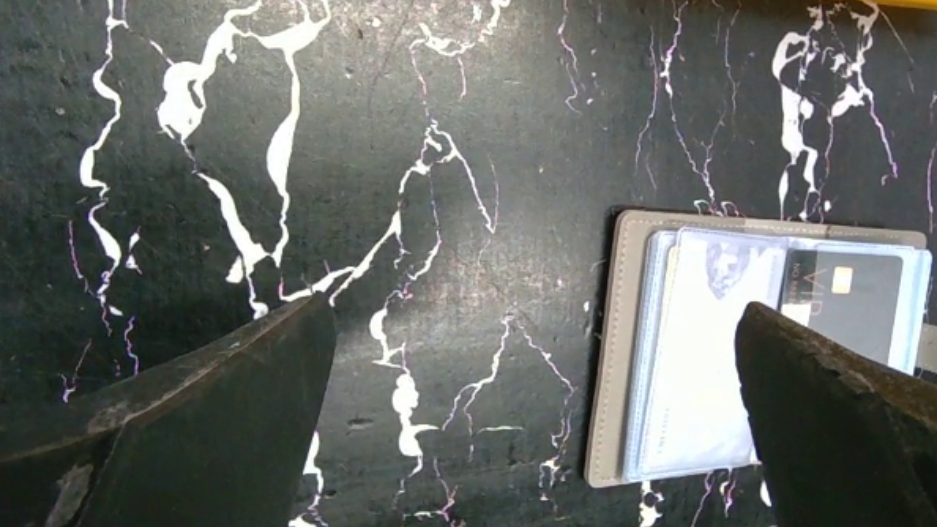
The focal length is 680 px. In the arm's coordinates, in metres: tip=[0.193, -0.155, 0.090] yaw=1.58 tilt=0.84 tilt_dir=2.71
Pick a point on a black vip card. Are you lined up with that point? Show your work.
Black vip card: pixel (843, 287)
Going straight down, the gripper lands at: (427, 258)
Error right in the picture ≈ 0.172 m
Error up in the picture ≈ -0.023 m
Picture right, in the arm's axes = (cos(yaw), sin(yaw)) = (cos(1.58), sin(1.58)) = (-0.009, 1.000)
Picture up, in the arm's axes = (-sin(yaw), cos(yaw)) = (-1.000, -0.009)
Move = error right × picture right + error up × picture up = 0.172 × (-0.009, 1.000) + (-0.023) × (-1.000, -0.009) = (0.021, 0.172) m
Goal = tip + move = (0.193, -0.155) + (0.021, 0.172) = (0.214, 0.017) m
Length of the move = √(0.021² + 0.172²) = 0.173 m
Lined up (within 0.02 m)? 0.173 ≥ 0.02, so no
